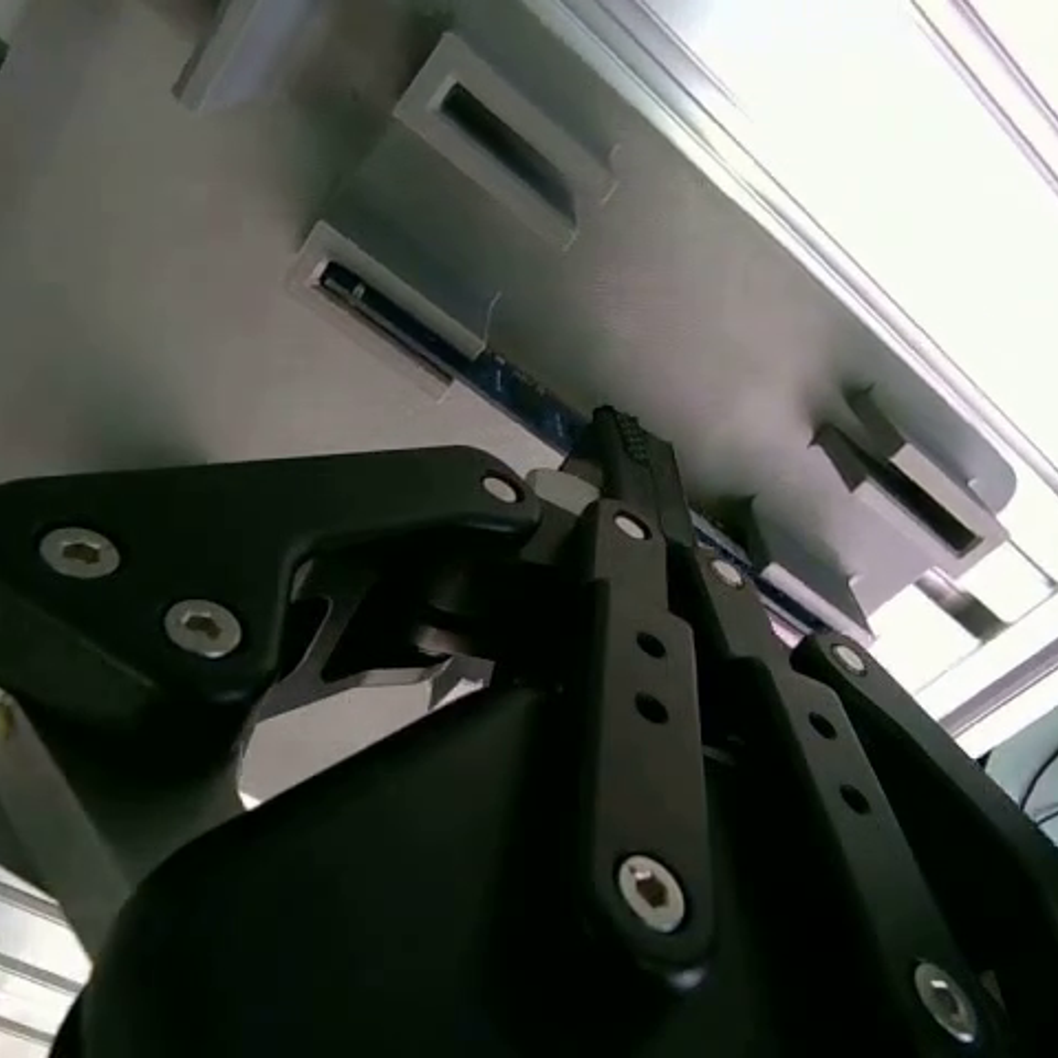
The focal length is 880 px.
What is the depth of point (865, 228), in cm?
17.6
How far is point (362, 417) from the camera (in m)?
0.191
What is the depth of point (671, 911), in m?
0.065
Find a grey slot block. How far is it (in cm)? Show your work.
Pixel: (459, 104)
Edge pixels: (420, 72), (580, 203)
Apparent size = √((580 - 420)² + (203 - 72)²) = 207 px
Actual size ≈ 3.4 cm
Depth = focal length × actual size / apparent size = 880 × 3.4 / 207 = 14.5 cm
